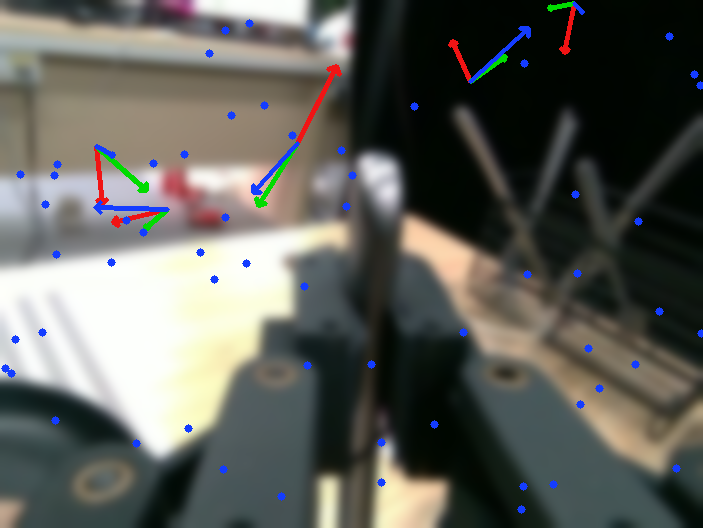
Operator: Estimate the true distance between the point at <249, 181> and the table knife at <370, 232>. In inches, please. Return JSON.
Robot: {"value_in": 95.2}
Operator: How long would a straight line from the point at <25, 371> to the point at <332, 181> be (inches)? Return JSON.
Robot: {"value_in": 82.7}
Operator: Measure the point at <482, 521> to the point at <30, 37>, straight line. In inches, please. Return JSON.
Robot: {"value_in": 63.1}
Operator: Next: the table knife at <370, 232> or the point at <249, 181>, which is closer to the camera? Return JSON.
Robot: {"value": "table knife at <370, 232>"}
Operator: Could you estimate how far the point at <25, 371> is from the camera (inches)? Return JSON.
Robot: {"value_in": 13.6}
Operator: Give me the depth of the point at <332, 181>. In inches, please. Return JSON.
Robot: {"value_in": 94.2}
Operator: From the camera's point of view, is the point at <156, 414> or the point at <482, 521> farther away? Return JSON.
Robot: {"value": "point at <156, 414>"}
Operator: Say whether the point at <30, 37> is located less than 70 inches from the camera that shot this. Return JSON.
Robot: {"value": true}
